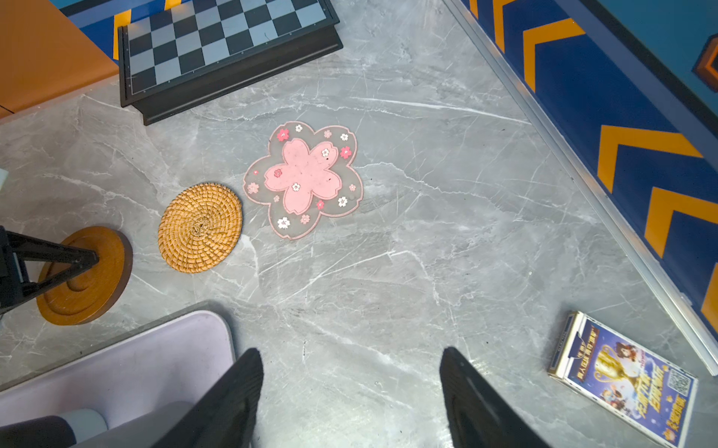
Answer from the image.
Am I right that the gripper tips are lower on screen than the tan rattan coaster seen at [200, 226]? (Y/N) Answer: Y.
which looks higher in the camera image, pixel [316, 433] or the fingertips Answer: The fingertips are higher in the camera image.
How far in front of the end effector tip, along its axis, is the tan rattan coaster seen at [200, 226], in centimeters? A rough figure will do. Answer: Still 21 centimeters.
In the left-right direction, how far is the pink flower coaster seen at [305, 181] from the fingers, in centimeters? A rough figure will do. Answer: Probably 5 centimeters to the left.
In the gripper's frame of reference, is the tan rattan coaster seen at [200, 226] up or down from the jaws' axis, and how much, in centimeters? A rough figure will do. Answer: Move 6 centimeters down.
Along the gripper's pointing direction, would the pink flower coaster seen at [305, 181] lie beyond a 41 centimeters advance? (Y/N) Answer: N
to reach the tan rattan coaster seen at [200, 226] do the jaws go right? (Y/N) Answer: N
